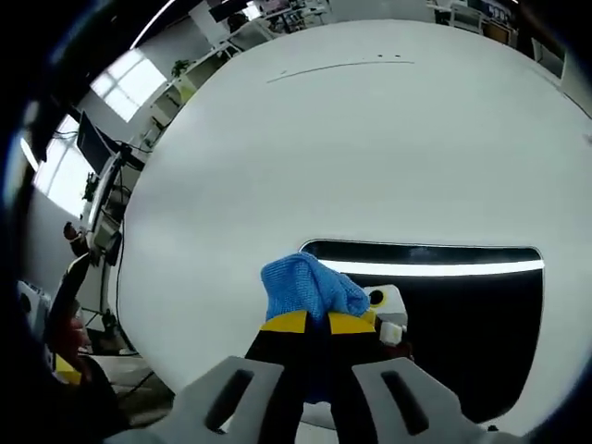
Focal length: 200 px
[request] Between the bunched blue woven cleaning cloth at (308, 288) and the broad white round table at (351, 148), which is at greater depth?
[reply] Of the bunched blue woven cleaning cloth at (308, 288) and the broad white round table at (351, 148), the more remote from the camera is the broad white round table.
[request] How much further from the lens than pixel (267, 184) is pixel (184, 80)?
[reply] The camera's distance to pixel (184, 80) is greater than its distance to pixel (267, 184) by 76.6 inches.
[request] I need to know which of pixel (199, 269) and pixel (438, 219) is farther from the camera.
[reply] Of pixel (199, 269) and pixel (438, 219), the more distant from the viewpoint is pixel (199, 269).
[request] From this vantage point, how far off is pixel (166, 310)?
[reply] The distance from the camera to pixel (166, 310) is 7.5 inches.
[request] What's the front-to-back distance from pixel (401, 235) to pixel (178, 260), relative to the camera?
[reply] The depth of pixel (178, 260) exceeds that of pixel (401, 235) by 3.0 inches.
